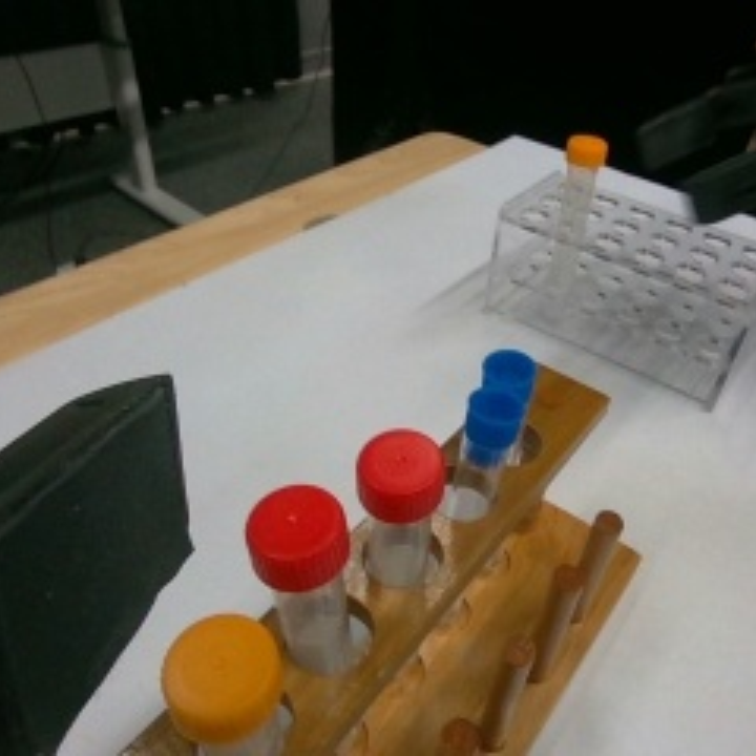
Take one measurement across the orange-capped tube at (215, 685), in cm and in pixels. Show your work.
Real size ≈ 2.2 cm
Opposite edges: (162, 685), (285, 685)
Apparent size = 285 - 162 = 123 px
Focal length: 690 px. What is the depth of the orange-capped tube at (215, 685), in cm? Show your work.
Distance = focal length · real size / apparent size = 690 · 2.2 / 123 = 12.3 cm
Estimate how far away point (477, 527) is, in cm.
20.5
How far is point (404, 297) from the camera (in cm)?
45.1
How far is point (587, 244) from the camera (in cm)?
38.8
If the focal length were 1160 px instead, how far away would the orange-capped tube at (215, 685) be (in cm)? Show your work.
Distance = focal length · real size / apparent size = 1160 · 2.2 / 123 = 20.7 cm
